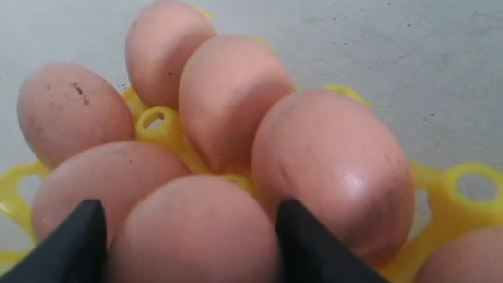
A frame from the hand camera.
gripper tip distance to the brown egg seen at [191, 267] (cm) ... 3.3
